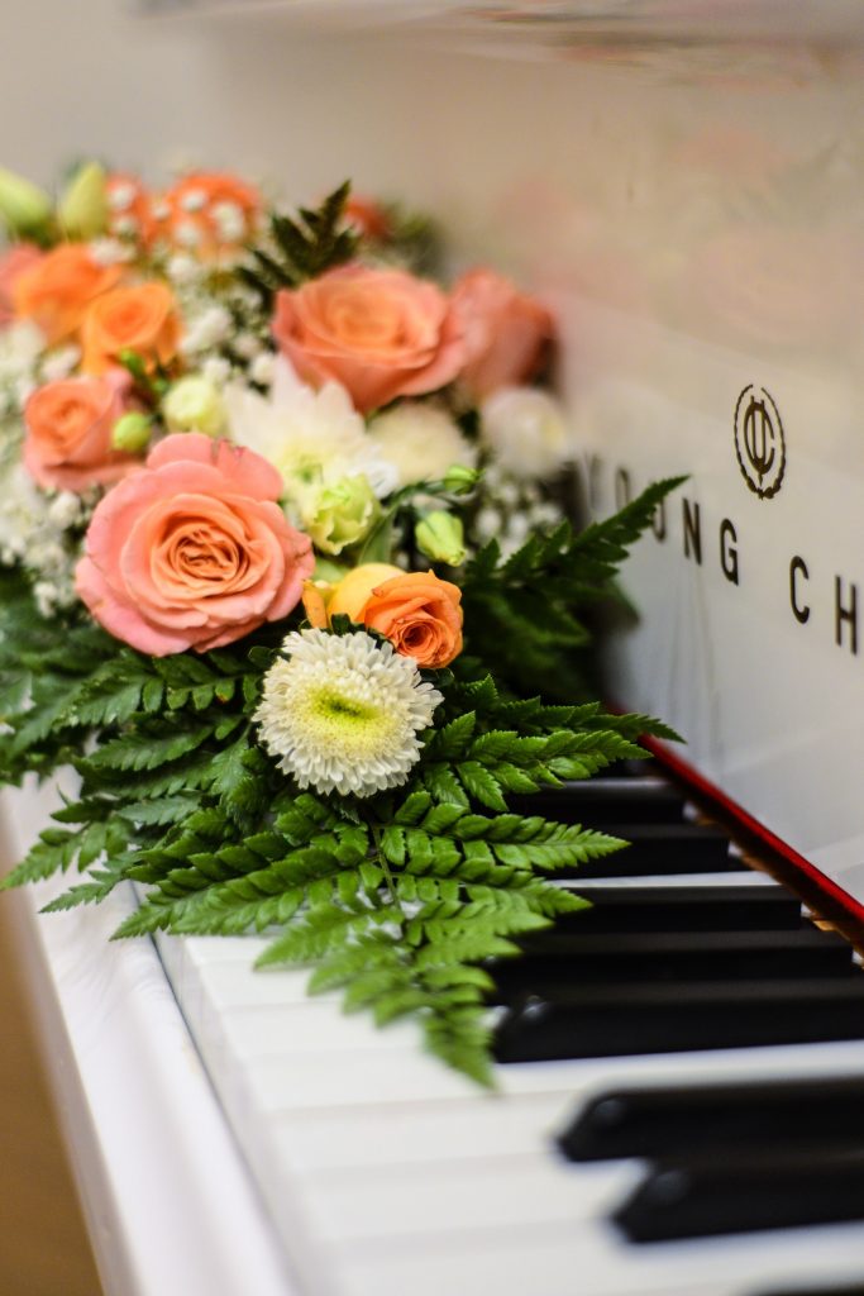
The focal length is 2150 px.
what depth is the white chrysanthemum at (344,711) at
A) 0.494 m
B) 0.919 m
A

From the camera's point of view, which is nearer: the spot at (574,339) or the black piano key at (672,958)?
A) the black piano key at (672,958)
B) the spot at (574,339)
A

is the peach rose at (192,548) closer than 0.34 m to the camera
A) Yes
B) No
B

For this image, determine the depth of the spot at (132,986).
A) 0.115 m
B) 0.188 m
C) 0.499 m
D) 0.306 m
C

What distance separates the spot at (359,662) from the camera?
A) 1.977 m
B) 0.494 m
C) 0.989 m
B

